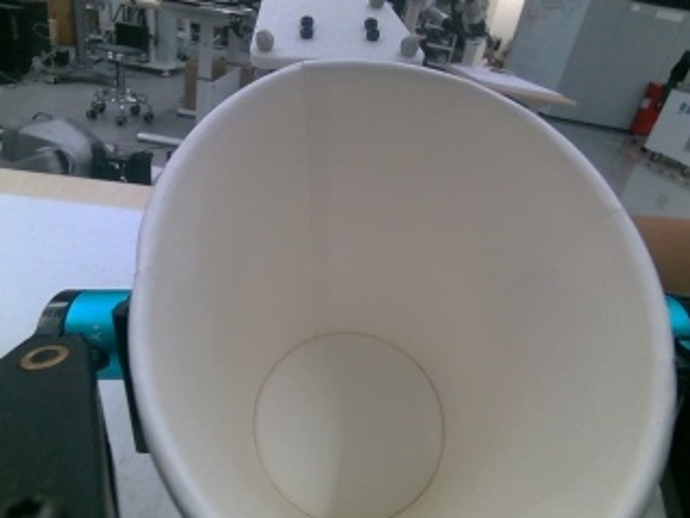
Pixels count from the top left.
Which is closest to the camera between the spot at (374, 283) and the spot at (199, 255)?
=> the spot at (199, 255)
What is the distance between the camera and the spot at (611, 52)? No need to be exact.
=> 456 centimeters
Find the distance between the spot at (67, 67) and the camera. No need to be exact.
=> 324 centimeters
How far does the spot at (682, 443) lie from the point of view of this shot? No need to be exact.
=> 7 centimeters
